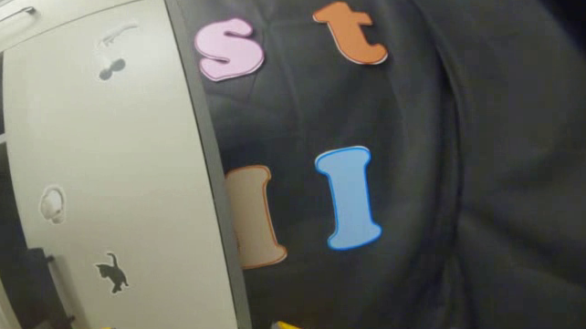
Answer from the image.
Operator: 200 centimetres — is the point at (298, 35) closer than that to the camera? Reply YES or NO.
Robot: YES.
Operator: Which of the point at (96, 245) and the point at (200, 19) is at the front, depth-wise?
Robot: The point at (96, 245).
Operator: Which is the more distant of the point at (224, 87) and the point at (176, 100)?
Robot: The point at (224, 87).
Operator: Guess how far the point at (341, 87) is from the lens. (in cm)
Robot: About 74.5 centimetres.
